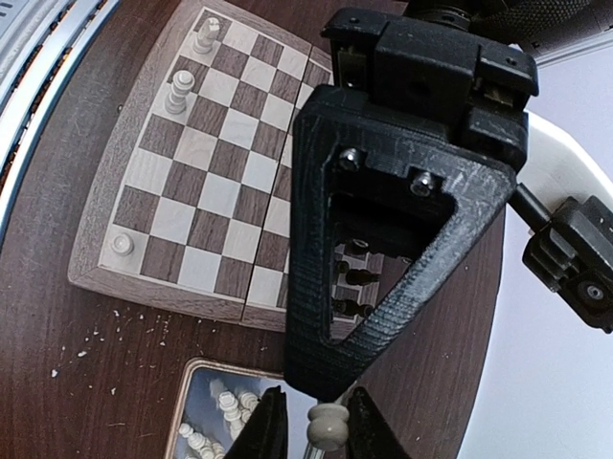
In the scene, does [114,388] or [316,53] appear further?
[316,53]

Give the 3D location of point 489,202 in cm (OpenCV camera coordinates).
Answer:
(4.6, -0.6, 7.5)

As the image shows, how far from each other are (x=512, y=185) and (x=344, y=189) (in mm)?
49

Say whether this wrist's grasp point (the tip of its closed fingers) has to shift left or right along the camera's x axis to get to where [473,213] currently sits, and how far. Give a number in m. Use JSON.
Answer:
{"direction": "right", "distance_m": 0.040}

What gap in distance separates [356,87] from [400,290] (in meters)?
0.063

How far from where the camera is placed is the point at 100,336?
214mm

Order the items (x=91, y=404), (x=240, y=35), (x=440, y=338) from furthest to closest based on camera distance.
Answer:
(x=440, y=338) → (x=240, y=35) → (x=91, y=404)

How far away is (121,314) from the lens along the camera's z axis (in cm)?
22.6

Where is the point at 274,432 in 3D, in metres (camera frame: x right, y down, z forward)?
(-0.010, 0.053, 0.072)

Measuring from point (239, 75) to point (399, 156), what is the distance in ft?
0.776

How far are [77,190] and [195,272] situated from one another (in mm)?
120

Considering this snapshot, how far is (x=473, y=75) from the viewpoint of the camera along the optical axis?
6.8cm

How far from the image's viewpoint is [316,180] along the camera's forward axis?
3.42 inches

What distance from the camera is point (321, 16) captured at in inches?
14.02

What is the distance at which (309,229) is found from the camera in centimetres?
8.6

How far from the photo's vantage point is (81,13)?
0.678 feet

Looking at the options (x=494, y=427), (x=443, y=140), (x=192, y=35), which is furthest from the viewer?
(x=494, y=427)

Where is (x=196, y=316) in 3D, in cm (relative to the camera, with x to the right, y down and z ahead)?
(-9.8, 7.7, 26.0)

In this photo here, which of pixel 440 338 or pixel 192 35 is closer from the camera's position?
pixel 192 35

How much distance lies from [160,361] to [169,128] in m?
0.193

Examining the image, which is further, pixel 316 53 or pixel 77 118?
pixel 316 53

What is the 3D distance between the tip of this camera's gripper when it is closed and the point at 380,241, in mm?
59

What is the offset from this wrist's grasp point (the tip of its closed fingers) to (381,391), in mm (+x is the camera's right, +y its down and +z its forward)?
(87, 152, 275)

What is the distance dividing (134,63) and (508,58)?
29.1 cm

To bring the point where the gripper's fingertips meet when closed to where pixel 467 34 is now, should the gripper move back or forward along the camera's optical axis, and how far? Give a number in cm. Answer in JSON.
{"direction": "back", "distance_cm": 2.0}

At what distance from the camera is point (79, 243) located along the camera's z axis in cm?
19.3

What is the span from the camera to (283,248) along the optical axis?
28.1cm
